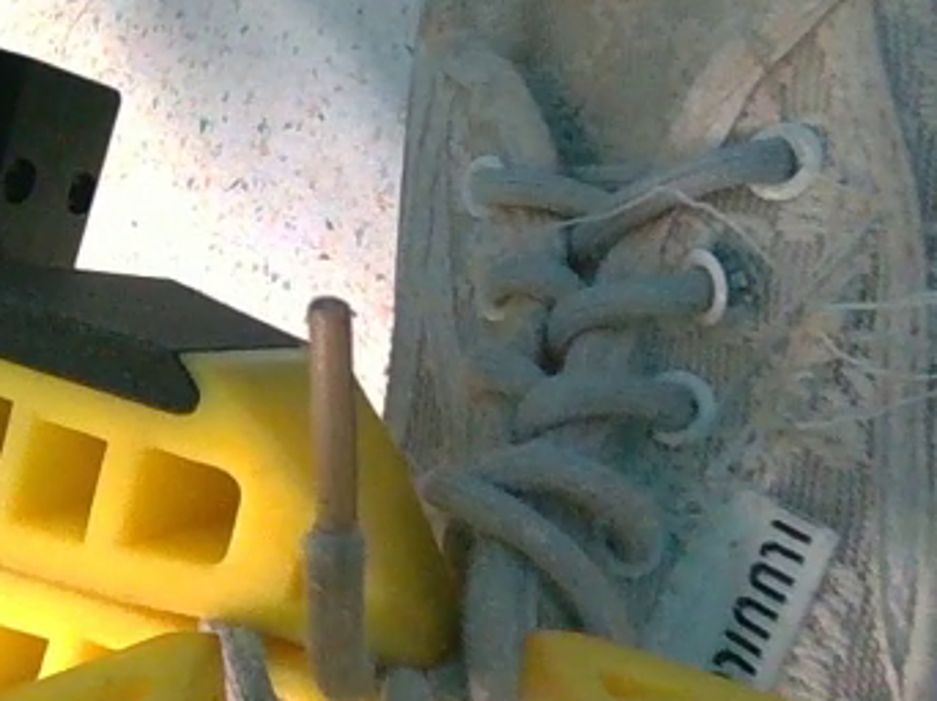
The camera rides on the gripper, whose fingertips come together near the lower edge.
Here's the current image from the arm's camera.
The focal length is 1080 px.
(1) Determine whether the gripper is lined up with the eyelets at <721, 288> to a tolerance of 1.9 centimeters. Format: JSON
Solution: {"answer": false}
(2) How far is the eyelets at <721, 288> beyond where the jaws currently end, along the gripper axis (cm)? Format: JSON
Solution: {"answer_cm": 4.2}
